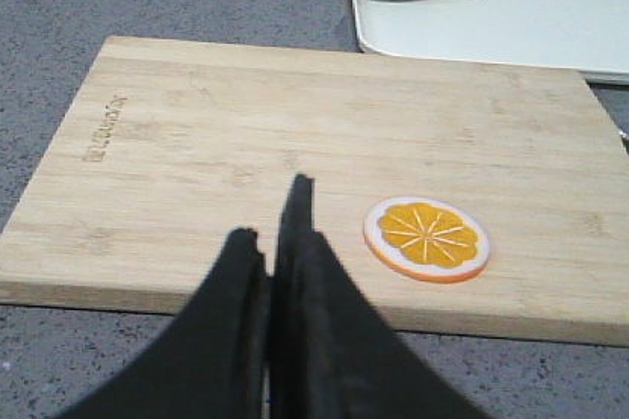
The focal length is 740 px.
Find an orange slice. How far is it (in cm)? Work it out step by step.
Position in the image: (428, 239)
Edge pixels: (366, 219), (487, 259)
Span in pixels = √((487 − 366)² + (259 − 219)²) = 127 px
Actual span ≈ 5.7 cm
Depth = focal length × actual span / span in pixels = 740 × 5.7 / 127 = 33.2 cm
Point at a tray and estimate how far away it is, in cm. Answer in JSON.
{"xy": [617, 20], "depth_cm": 63.9}
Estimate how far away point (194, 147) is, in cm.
40.1
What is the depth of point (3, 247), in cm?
32.5
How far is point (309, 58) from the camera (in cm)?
50.2
